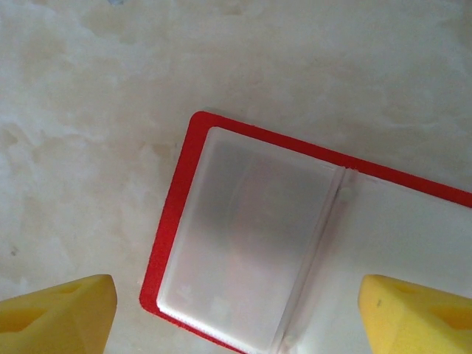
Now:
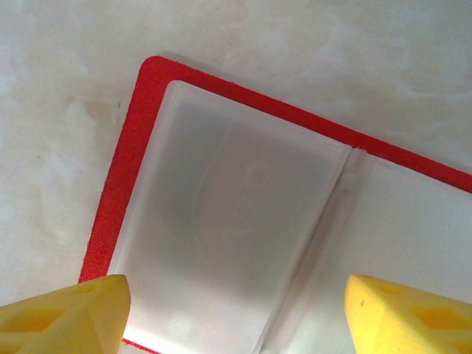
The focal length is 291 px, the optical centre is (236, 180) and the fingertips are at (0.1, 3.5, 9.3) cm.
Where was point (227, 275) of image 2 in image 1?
[254, 268]
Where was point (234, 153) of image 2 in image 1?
[256, 176]
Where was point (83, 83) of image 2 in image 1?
[152, 132]
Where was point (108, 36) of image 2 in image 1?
[168, 100]
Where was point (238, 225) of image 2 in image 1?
[261, 229]
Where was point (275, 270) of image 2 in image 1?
[292, 263]
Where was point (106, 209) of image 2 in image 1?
[166, 220]
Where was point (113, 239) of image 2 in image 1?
[171, 242]
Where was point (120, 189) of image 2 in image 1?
[176, 205]
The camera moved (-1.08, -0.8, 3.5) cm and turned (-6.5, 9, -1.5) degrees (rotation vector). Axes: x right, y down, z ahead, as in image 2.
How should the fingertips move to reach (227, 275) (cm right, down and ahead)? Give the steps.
In image 1: (254, 268)
Lens distortion: small
Without the rotation = (254, 268) rotated by (6.5, -9, 1.5) degrees = (206, 233)
Shift in y = 233 - 275 = -42 px
Pixels from centre = 233 - 180 = 53 px
Depth = (focal length * move down - pixels from centre * move ahead) / shift = (291 * (-0.8) - 53 * 3.5) / (-42) = (-232.8 - 185.5) / (-42) = -418.3 / (-42) = 10.0 cm
Right of the camera = (x - centre x) * depth / focal length = (227 - 236) * 10.0 / 291 = -0.3 cm
Down from the camera = (y - centre y) * depth / focal length = (275 - 180) * 10.0 / 291 = 3.3 cm
From the fingertips = (right, down, depth) - fingertips = (-0.3, 3.3, 10.0) - (0.1, 3.5, 9.3) = (-0.4, -0.2, 0.7) cm
Would closing now pinch that exact spot? maybe
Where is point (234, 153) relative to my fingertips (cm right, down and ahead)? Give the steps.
In image 1: (256, 176)
Lens distortion: small
Without the rotation = (256, 176) rotated by (6.5, -9, 1.5) degrees = (211, 143)
Shift in x = 211 - 234 = -23 px
Pixels from centre = 211 - 236 = -25 px
Depth = (focal length * move right - pixels from centre * move ahead) / shift = (291 * (-1.08) - (-25) * 3.5) / (-23) = (-314.28 - (-87.5)) / (-23) = -226.78 / (-23) = 9.9 cm
Right of the camera = (x - centre x) * depth / focal length = (234 - 236) * 9.9 / 291 = -0.1 cm
Down from the camera = (y - centre y) * depth / focal length = (153 - 180) * 9.9 / 291 = -0.9 cm
From the fingertips = (right, down, depth) - fingertips = (-0.1, -0.9, 9.9) - (0.1, 3.5, 9.3) = (-0.2, -4.4, 0.6) cm
Would closing now pinch that exact spot? no
